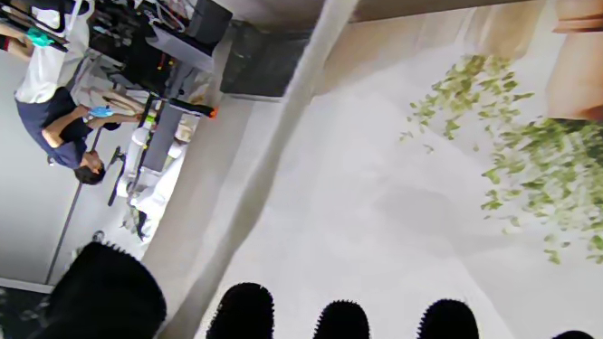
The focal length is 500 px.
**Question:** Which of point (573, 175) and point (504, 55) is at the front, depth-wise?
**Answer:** Point (573, 175).

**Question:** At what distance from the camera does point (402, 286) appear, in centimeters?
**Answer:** Around 43.9 cm.

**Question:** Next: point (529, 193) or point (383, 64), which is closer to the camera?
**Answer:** Point (529, 193).

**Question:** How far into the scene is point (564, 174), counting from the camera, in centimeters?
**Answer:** Around 37.0 cm.

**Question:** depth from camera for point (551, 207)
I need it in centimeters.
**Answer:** Around 36.6 cm.

